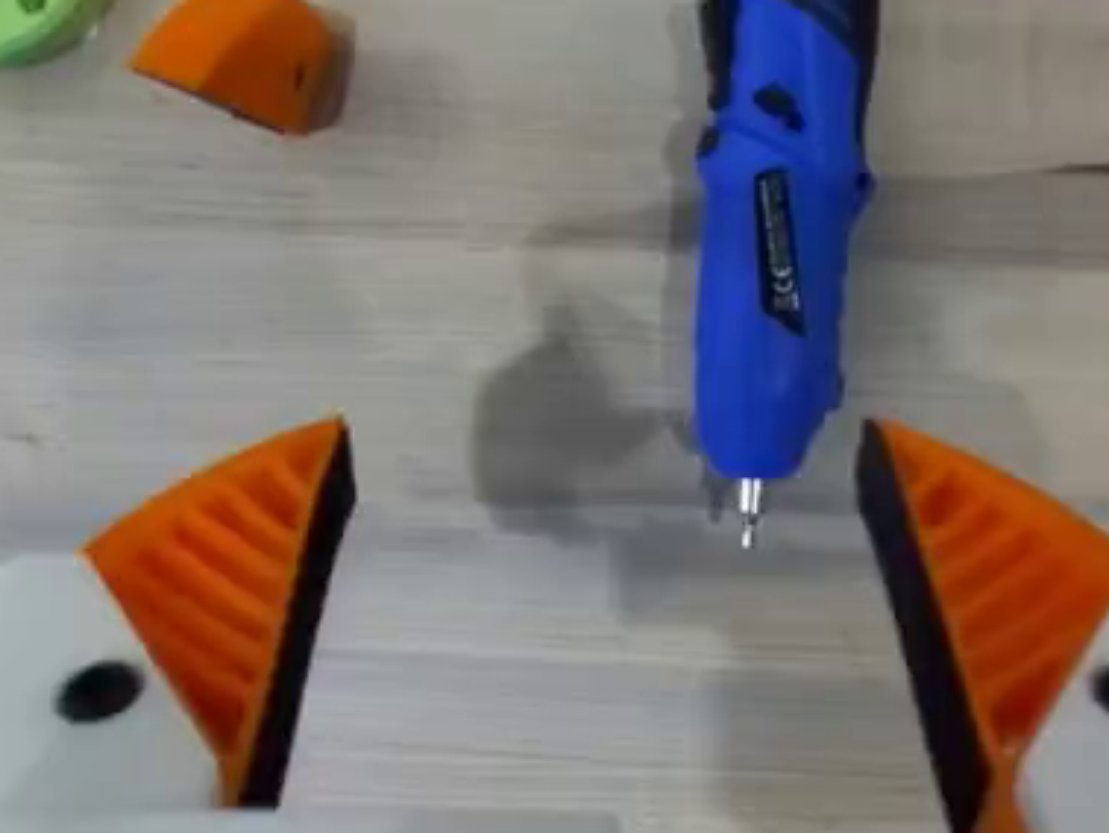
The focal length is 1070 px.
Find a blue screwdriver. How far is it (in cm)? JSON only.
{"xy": [787, 24], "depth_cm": 32.0}
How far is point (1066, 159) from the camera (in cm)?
36.0
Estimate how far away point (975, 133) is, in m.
0.360
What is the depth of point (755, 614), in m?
0.381
